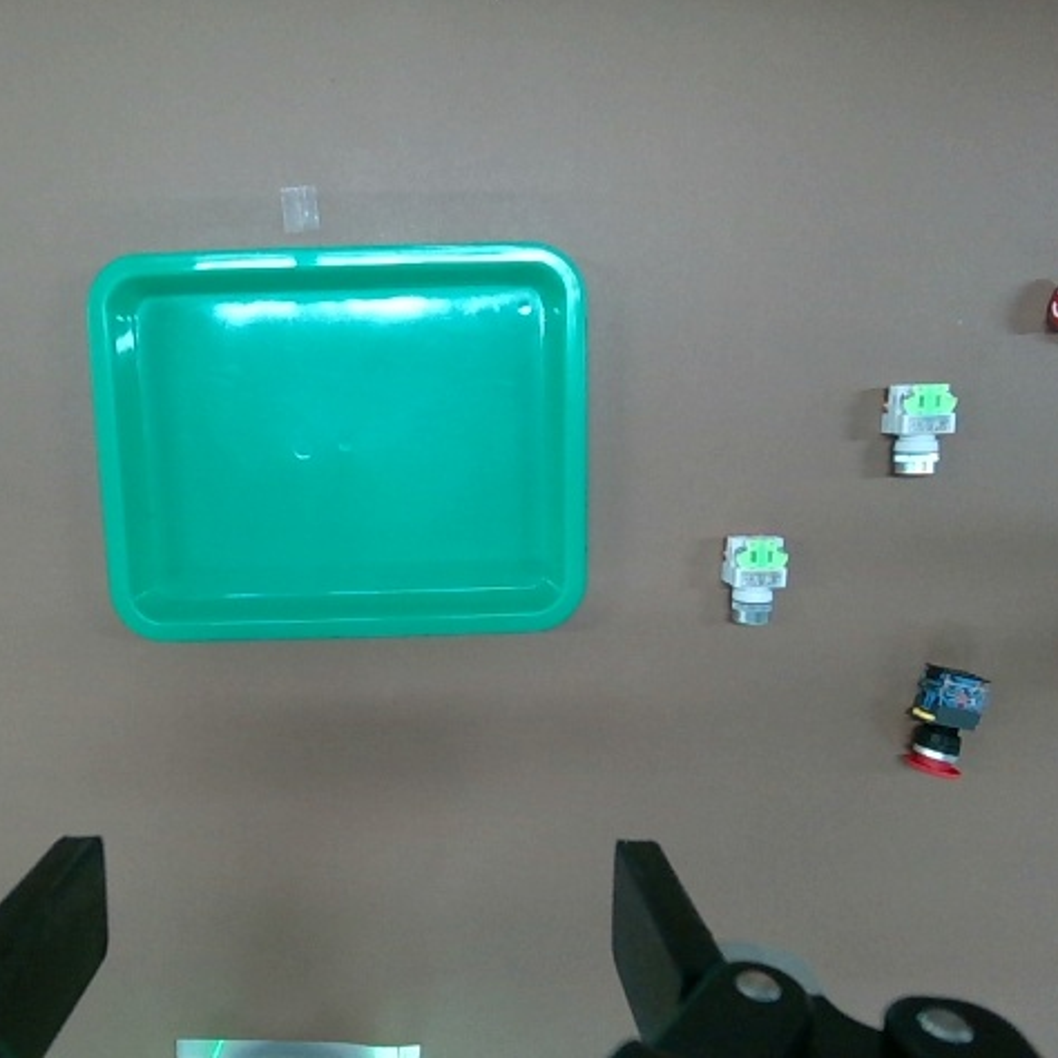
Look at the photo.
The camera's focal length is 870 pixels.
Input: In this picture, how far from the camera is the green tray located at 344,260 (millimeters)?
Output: 569 millimeters.
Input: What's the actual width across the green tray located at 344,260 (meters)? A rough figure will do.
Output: 0.33 meters.
